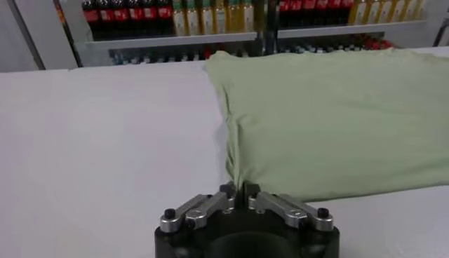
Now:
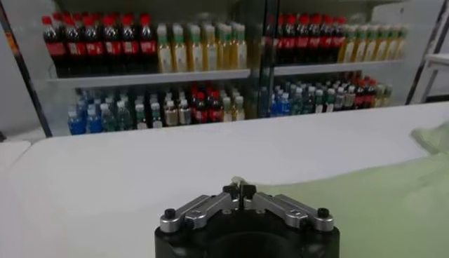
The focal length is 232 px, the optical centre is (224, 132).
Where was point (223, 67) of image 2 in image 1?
[231, 30]
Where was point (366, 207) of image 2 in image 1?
[266, 103]
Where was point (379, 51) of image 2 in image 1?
[397, 11]
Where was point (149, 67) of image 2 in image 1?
[166, 31]
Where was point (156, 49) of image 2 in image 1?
[171, 14]
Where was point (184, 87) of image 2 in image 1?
[200, 51]
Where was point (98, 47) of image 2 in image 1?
[123, 13]
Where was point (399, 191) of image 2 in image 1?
[297, 97]
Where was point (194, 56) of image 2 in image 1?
[205, 20]
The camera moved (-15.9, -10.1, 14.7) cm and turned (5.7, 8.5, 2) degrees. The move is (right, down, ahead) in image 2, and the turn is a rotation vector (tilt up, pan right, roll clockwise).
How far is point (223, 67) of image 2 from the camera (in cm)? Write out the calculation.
In image 1: (231, 30)
Lens distortion: small
Corrected for the turn = (231, 30) rotated by (-5.7, -8.5, -2) degrees = (194, 56)
Parallax in x = 194 - 223 = -29 px
Pixels from centre = 194 - 224 = -30 px
Depth = (focal length · move right - pixels from centre · move ahead) / parallax = (232 · (-15.9) - (-30) · 14.7) / (-29) = (-3688.8 - (-441)) / (-29) = -3247.8 / (-29) = 112.0 cm
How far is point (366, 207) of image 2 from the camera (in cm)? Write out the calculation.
In image 1: (266, 103)
Lens distortion: small
Corrected for the turn = (266, 103) rotated by (-5.7, -8.5, -2) degrees = (230, 126)
Parallax in x = 230 - 366 = -136 px
Pixels from centre = 230 - 224 = 6 px
Depth = (focal length · move right - pixels from centre · move ahead) / parallax = (232 · (-15.9) - 6 · 14.7) / (-136) = (-3688.8 - 88.2) / (-136) = -3777 / (-136) = 27.8 cm
